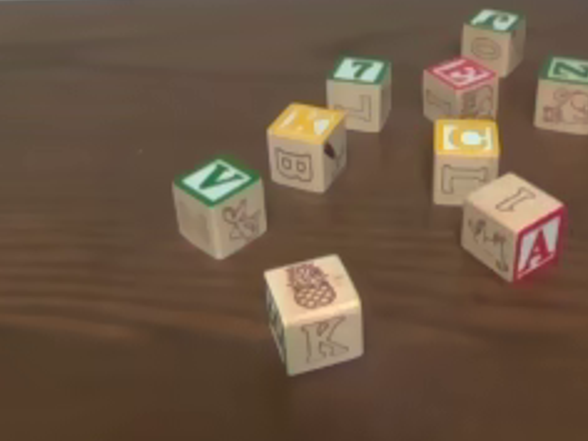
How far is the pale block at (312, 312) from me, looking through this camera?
Close to 29.2 cm.
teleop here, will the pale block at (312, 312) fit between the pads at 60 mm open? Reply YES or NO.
YES.
